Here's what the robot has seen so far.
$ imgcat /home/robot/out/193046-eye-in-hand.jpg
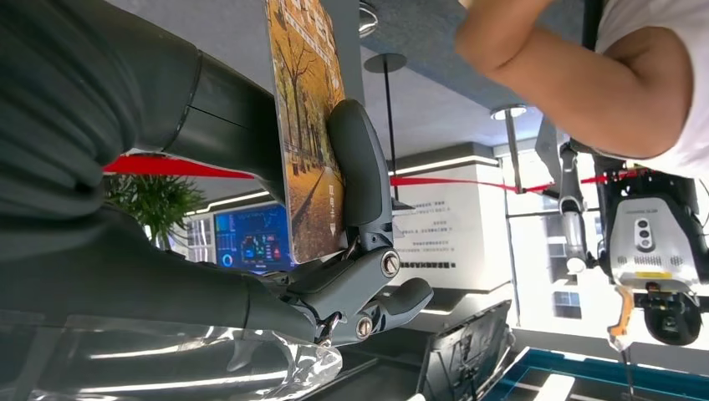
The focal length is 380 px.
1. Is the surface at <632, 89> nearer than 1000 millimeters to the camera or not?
Yep.
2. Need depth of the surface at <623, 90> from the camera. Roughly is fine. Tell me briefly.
Around 536 millimeters.
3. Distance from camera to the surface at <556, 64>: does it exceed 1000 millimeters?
Nope.
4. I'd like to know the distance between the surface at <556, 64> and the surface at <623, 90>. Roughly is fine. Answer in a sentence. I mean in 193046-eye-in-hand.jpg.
I get 105 millimeters.
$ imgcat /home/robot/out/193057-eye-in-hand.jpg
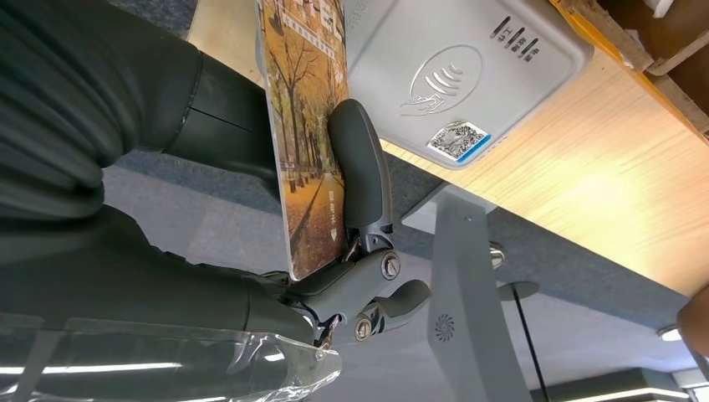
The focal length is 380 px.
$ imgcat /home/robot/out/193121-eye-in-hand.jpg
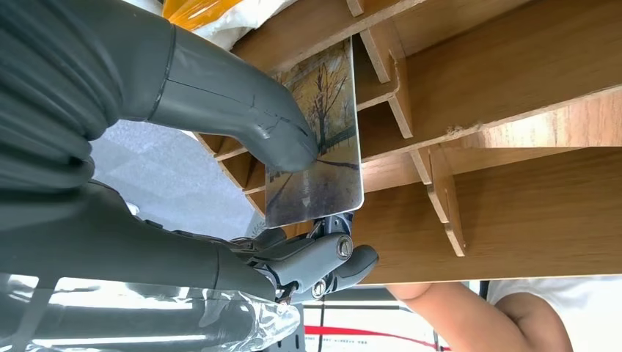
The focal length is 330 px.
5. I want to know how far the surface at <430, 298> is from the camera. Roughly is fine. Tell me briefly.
553 millimeters from the camera.
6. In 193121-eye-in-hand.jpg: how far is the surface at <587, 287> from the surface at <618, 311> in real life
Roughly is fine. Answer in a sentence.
The distance is about 48 millimeters.
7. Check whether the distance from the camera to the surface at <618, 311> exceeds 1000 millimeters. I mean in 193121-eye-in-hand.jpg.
Nope.
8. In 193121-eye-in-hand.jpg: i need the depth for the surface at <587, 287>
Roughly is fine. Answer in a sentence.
Its depth is about 492 millimeters.
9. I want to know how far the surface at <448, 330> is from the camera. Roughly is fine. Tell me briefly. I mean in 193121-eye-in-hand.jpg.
541 millimeters from the camera.
